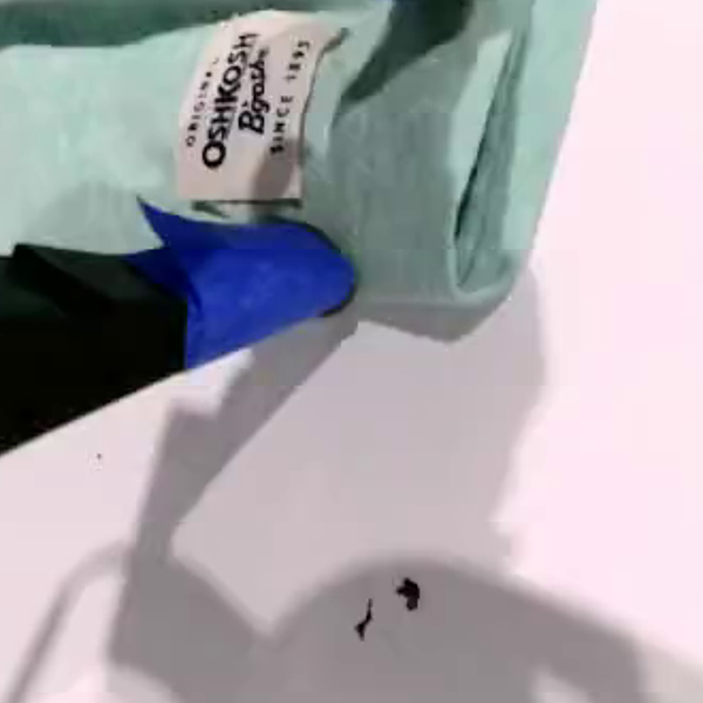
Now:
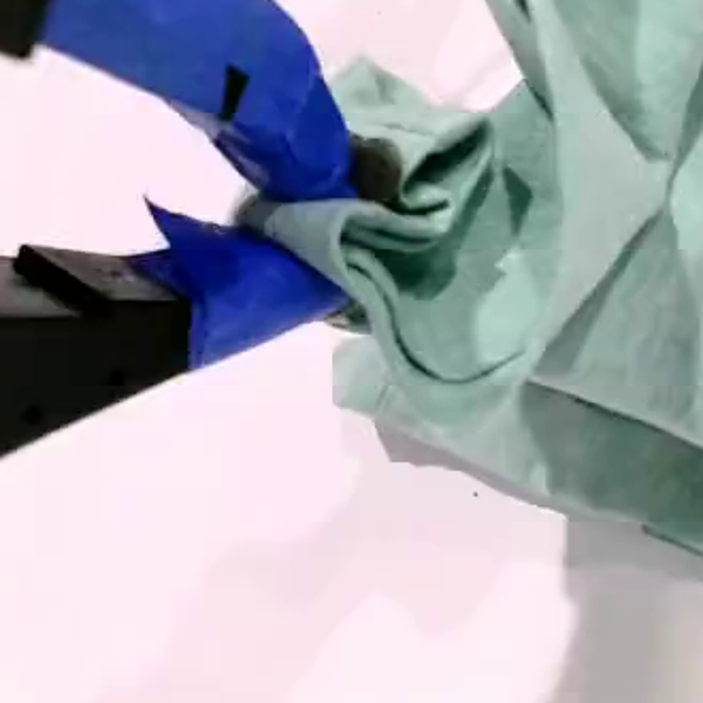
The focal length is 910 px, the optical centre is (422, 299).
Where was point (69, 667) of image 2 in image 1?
out of view
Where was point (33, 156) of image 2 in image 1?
out of view
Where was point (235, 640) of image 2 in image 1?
out of view
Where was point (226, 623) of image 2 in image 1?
out of view
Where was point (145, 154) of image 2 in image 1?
out of view
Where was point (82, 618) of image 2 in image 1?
out of view
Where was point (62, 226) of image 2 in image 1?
out of view
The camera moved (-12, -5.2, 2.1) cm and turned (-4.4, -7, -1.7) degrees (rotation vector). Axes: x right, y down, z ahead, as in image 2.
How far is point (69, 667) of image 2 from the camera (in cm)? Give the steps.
Match in image 1: out of view, so can't triangulate
Depth by eye ≈ 25.2 cm
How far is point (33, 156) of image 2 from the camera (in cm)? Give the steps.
Match in image 1: out of view, so can't triangulate
Depth by eye ≈ 31.1 cm
